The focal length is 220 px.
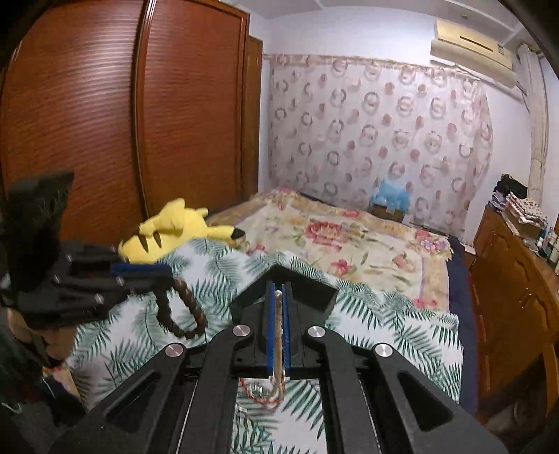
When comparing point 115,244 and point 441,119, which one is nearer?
point 115,244

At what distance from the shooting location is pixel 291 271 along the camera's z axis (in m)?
0.378

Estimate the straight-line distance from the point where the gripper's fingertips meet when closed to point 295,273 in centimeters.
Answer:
24.9

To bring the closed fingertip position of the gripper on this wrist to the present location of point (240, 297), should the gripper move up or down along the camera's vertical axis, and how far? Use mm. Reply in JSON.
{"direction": "down", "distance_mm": 61}

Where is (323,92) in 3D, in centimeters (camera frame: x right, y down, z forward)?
(43.7, -138.8, 172.3)

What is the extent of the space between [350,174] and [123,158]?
188.8 centimetres

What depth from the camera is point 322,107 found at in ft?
5.902

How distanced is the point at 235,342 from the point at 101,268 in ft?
0.575

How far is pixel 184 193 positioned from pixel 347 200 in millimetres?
1584

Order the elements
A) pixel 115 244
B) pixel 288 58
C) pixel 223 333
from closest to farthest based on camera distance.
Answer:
pixel 223 333 → pixel 115 244 → pixel 288 58

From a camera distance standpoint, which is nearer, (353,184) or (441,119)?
(441,119)

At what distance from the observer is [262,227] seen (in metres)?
1.183

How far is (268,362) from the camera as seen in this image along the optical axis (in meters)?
0.066

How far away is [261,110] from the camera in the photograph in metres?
2.134

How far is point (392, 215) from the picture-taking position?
5.469ft

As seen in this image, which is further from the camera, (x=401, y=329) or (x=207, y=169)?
(x=207, y=169)

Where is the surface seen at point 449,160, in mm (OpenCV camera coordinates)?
(1506, -665, 1366)

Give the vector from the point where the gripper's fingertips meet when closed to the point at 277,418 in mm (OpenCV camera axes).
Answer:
(-2, 198, 73)

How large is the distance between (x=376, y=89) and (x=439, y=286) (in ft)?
5.628

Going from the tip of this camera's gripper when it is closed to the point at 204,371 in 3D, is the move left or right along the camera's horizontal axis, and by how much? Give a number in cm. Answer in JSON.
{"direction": "left", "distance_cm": 2.5}

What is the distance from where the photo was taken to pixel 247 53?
1.049 meters

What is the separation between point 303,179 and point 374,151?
823mm

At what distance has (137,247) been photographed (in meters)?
0.656

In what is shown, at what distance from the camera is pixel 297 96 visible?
1868 mm

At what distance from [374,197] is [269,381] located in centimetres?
197.5

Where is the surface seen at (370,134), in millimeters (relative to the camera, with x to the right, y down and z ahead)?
(854, -931, 1702)

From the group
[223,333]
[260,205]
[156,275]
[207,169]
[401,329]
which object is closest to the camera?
[223,333]
